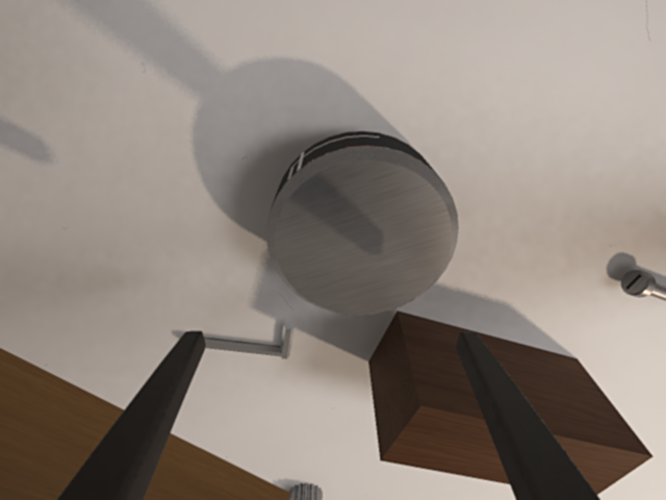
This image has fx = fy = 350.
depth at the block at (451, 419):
16.6 centimetres.
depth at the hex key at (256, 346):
22.6 centimetres.
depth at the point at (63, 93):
15.2 centimetres.
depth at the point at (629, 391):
25.8 centimetres.
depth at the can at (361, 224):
14.7 centimetres.
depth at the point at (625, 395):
26.1 centimetres.
